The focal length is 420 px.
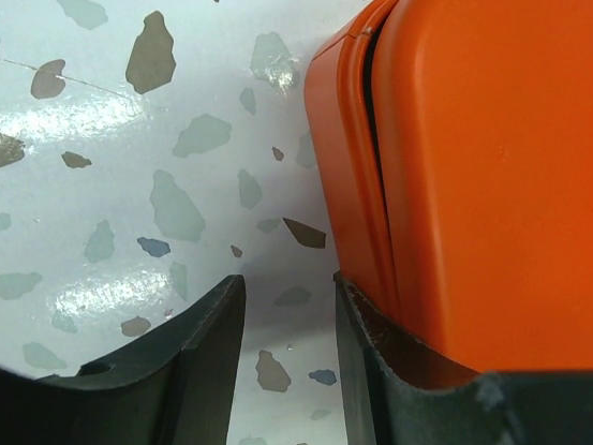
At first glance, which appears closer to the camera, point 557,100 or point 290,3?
point 557,100

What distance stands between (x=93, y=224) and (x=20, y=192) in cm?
2.4

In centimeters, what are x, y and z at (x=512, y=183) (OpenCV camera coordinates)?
(4.5, -0.8, 8.6)

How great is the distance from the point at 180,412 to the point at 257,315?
3.42 inches

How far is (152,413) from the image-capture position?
62 millimetres

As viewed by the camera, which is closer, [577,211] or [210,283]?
[577,211]

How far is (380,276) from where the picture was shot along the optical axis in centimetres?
10.7

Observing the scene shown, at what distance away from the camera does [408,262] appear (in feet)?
0.306

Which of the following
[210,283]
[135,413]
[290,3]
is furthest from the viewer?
[210,283]

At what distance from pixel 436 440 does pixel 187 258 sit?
12.2 centimetres

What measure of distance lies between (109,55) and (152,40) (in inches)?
0.56

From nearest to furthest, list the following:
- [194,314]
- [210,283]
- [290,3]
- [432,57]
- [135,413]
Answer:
[135,413]
[432,57]
[194,314]
[290,3]
[210,283]

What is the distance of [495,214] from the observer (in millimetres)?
87

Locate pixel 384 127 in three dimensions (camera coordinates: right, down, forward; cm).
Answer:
(1.8, -2.0, 8.7)

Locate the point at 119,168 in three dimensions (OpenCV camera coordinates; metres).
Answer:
(-0.059, -0.018, 0.141)

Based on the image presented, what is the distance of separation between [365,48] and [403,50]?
0.012 m

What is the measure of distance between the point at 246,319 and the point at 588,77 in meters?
0.129

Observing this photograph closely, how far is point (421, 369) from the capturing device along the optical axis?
0.231ft

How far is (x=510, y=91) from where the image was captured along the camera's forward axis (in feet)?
0.264

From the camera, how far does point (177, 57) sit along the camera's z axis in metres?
0.135

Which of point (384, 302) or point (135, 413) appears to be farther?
point (384, 302)

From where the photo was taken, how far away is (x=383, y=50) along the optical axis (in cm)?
8.2

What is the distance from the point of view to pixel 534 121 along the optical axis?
0.273 feet
